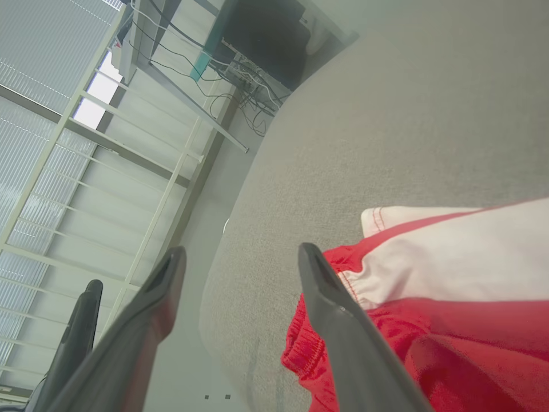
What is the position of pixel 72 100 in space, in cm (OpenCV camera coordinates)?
(-137.8, -73.1, 181.2)

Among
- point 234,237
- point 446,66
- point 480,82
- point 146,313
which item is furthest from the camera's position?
point 234,237

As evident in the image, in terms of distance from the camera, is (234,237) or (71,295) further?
(71,295)

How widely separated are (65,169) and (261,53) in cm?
151.1

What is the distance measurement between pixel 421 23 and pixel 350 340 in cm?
34.8

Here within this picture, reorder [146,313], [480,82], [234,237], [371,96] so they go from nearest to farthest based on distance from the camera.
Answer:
[146,313] → [480,82] → [371,96] → [234,237]

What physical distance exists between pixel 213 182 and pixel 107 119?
0.895 meters

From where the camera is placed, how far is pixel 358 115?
1.041 feet

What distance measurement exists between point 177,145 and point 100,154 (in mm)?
579

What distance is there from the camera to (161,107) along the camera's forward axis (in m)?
2.178

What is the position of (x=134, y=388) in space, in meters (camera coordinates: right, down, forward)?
(-0.032, 0.042, 0.057)

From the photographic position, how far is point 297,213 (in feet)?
1.086

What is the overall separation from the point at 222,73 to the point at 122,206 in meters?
1.231

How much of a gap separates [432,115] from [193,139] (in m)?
2.280

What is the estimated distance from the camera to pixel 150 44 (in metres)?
1.124

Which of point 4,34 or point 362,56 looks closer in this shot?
point 362,56

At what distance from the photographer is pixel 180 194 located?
2.276 metres

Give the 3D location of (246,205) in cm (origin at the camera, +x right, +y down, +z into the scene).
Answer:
(-4.9, -0.1, 49.2)

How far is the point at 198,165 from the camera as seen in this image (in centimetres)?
235.1

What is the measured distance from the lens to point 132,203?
6.807 feet

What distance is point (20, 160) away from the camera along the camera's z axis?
166.9 centimetres

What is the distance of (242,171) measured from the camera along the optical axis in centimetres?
178.8

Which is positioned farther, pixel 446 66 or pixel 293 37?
pixel 293 37
